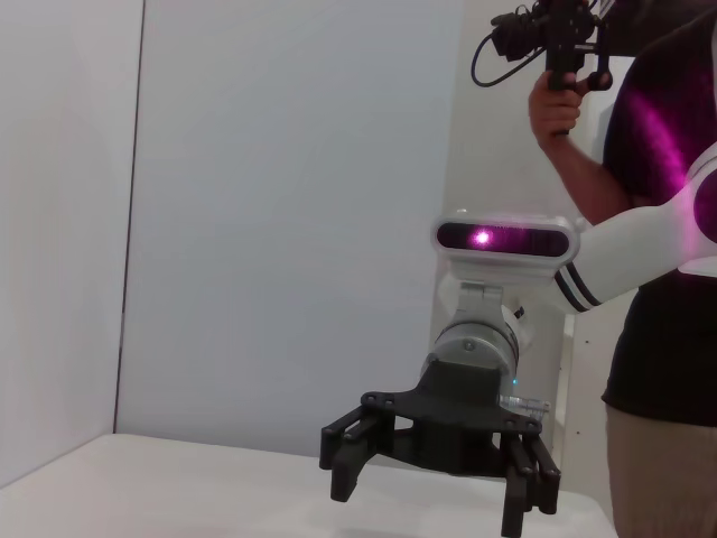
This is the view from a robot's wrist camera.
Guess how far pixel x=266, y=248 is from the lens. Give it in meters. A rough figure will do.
Depth: 0.86 meters.
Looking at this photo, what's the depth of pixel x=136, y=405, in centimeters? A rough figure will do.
Estimated at 88 centimeters.
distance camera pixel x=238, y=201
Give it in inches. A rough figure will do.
About 34 inches from the camera.
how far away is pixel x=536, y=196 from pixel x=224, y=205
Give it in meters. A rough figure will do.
About 1.14 meters, straight-line.
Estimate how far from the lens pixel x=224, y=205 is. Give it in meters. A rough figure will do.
Looks like 0.86 meters.
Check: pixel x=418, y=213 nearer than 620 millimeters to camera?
No
